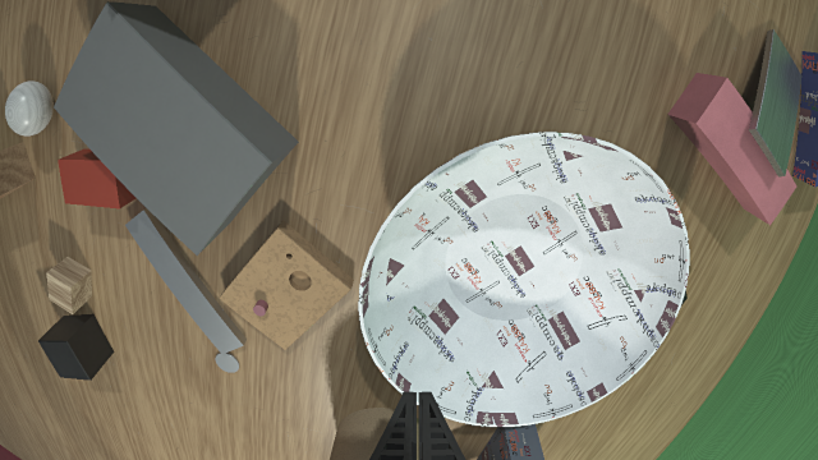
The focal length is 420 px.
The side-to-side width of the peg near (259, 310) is 0.3 in.
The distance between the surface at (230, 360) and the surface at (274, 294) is 3.6 in.
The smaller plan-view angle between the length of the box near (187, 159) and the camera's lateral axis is 46°.
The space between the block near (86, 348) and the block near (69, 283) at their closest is 0.7 in.
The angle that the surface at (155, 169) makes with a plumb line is 90°.
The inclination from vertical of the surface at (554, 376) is 39°.
